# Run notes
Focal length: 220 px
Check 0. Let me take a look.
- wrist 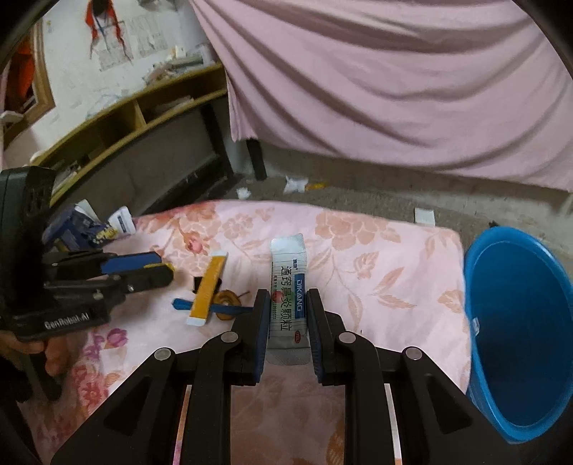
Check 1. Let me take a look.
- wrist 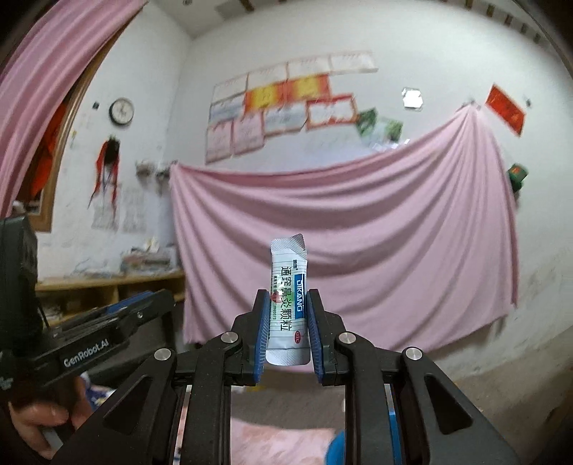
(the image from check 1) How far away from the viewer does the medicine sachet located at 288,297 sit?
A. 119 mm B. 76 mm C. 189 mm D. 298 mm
A.

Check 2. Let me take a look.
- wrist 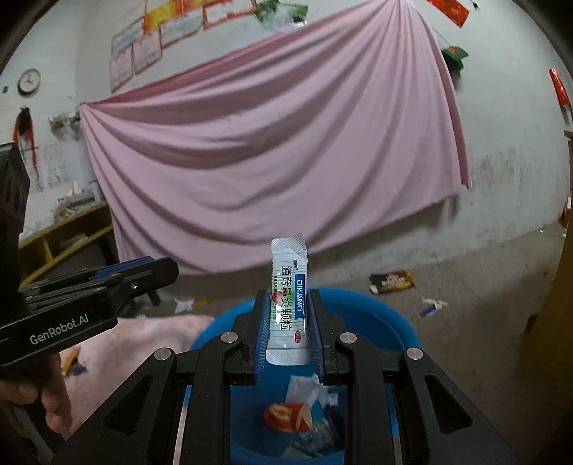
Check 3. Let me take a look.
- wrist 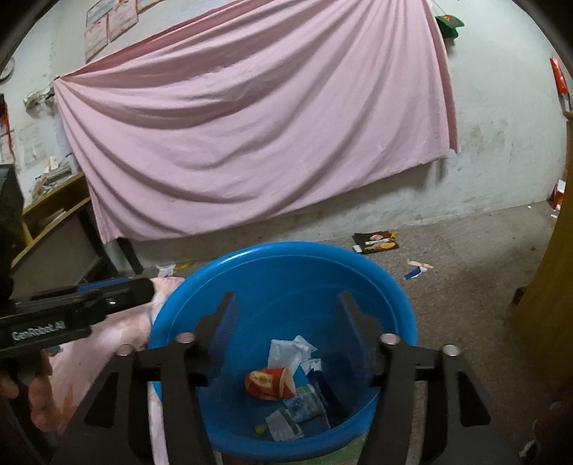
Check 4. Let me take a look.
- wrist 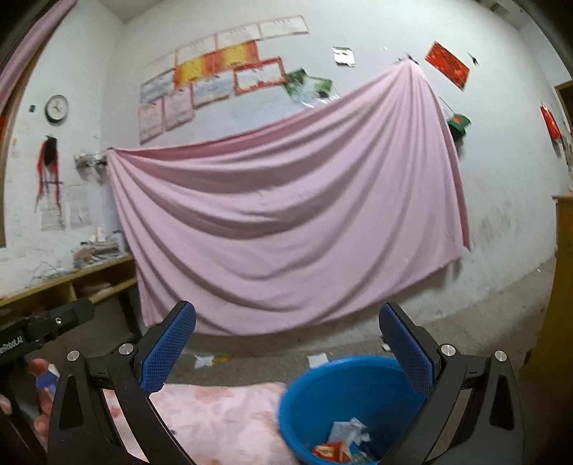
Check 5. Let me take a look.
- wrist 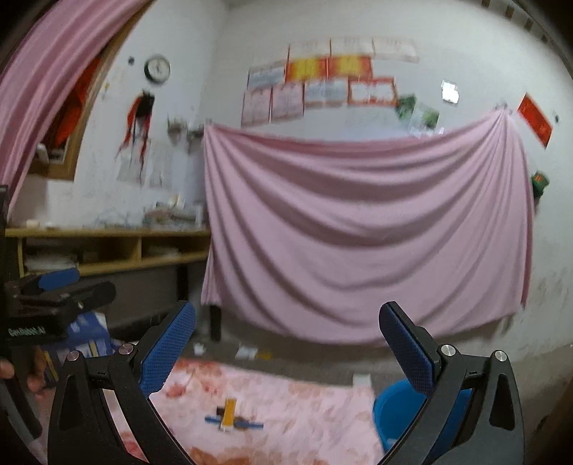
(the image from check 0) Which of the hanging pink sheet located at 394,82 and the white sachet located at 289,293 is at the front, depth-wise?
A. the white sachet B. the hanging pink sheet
A.

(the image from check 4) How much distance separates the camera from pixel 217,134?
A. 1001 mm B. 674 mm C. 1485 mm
A.

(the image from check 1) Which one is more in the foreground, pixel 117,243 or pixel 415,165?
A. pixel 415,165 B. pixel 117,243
A.

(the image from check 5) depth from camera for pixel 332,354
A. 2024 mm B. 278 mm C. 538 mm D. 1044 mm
D.

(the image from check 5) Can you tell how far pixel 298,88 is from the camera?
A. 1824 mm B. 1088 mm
B.

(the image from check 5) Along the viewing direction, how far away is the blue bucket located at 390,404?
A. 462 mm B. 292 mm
B.

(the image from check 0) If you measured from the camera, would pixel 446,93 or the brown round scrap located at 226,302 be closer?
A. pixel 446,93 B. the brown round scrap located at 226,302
B.

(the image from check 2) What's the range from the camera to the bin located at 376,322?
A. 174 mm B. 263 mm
B.

